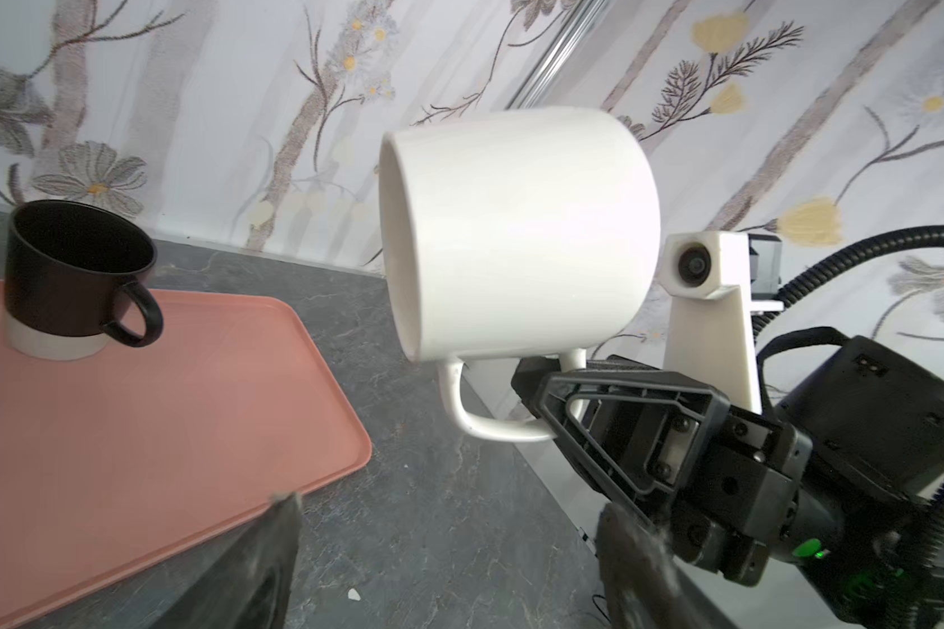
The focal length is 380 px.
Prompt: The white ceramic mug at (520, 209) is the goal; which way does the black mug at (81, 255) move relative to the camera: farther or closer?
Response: closer

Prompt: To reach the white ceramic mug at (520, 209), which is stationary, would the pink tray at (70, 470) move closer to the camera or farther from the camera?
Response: closer

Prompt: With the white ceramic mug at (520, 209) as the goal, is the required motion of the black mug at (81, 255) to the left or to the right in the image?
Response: right

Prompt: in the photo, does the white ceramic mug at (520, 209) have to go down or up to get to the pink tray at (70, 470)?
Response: down

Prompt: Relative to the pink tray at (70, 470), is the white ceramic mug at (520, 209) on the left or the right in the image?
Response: right

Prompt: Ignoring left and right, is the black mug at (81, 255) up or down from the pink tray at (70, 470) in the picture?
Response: up

